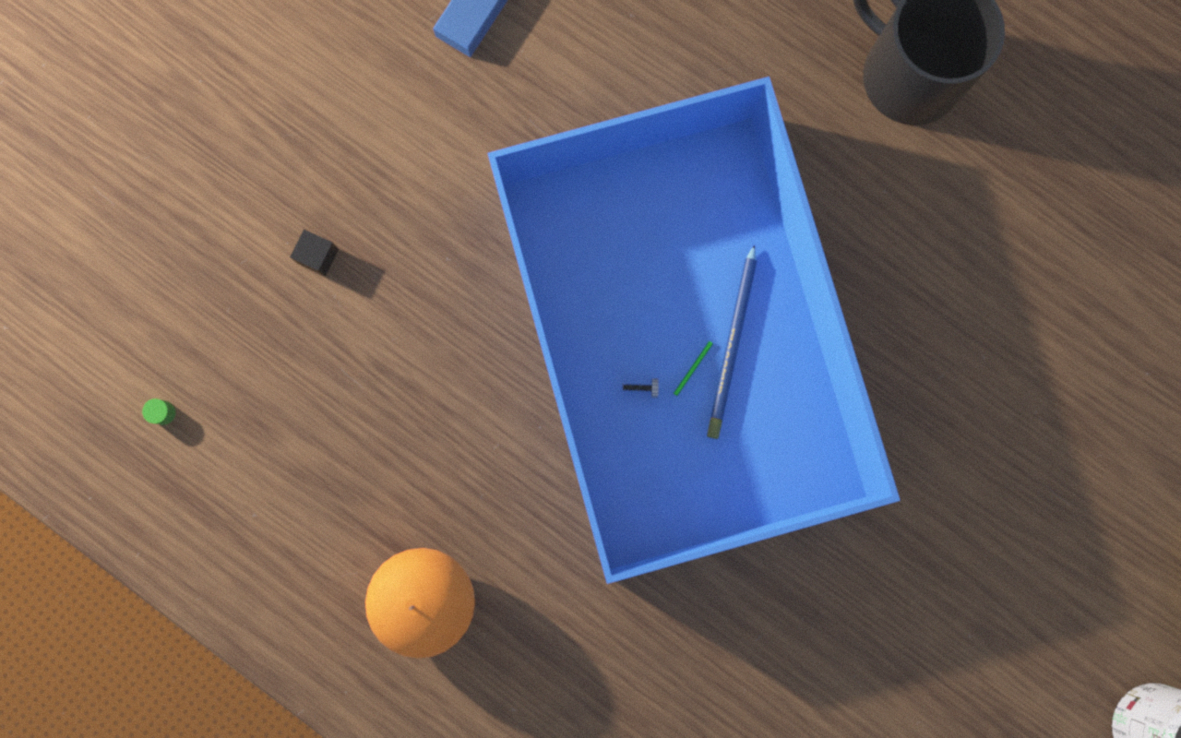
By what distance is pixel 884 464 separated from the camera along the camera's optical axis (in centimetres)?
76.6

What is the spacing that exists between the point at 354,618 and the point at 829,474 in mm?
355

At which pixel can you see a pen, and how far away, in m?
(732,345), 0.839 m

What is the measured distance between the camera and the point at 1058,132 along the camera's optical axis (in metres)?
0.87

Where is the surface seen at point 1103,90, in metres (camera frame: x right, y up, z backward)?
(0.385, 0.209, -0.873)

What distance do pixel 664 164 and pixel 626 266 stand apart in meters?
0.08

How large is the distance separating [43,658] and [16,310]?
0.74 m

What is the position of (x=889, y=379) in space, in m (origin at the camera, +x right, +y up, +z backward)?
(0.219, -0.008, -0.848)

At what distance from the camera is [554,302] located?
0.85 meters

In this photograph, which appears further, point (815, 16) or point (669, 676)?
point (815, 16)

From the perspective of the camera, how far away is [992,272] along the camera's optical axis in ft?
2.81

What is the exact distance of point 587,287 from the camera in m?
0.85

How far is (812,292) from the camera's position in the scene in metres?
0.83

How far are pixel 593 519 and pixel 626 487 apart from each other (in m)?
0.08

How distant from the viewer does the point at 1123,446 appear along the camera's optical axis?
0.84 meters

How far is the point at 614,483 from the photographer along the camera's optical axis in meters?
0.84
